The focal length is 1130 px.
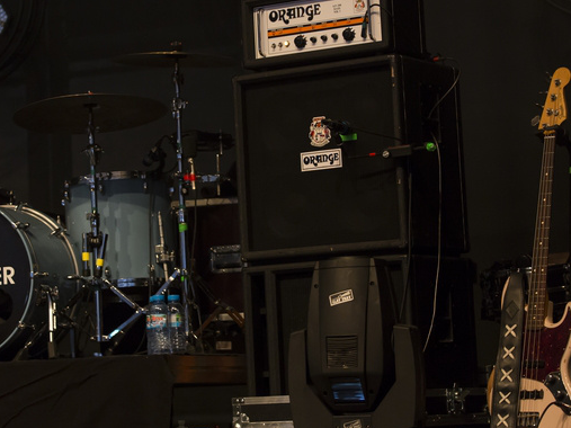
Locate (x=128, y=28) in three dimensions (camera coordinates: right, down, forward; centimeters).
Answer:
(-87, -104, 627)

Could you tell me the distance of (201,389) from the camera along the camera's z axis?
14.2 ft

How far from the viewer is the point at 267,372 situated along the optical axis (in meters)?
4.09

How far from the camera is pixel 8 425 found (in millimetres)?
4201

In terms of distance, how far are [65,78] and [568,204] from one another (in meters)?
2.85

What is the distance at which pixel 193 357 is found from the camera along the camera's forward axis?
4.26 meters

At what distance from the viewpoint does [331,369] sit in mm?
3506

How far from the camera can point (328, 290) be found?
357 centimetres

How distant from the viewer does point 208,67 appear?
5.68 m

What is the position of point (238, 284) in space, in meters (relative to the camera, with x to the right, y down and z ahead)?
(-0.23, 0.34, 5.43)

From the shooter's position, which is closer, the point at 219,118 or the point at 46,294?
the point at 46,294

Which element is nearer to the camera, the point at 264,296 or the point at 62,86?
the point at 264,296

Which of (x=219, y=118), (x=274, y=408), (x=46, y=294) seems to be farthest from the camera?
(x=219, y=118)

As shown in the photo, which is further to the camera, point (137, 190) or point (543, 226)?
point (137, 190)

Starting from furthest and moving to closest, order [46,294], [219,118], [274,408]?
[219,118] > [46,294] > [274,408]

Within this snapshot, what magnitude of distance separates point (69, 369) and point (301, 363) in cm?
104

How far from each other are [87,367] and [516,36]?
2742 mm

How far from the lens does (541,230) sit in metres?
3.95

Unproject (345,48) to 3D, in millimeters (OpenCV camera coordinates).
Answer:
(212, -587, 4028)

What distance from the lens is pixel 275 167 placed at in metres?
4.09

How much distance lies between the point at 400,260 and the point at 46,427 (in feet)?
4.76

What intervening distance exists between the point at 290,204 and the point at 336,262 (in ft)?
1.75

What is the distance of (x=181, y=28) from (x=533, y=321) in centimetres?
308
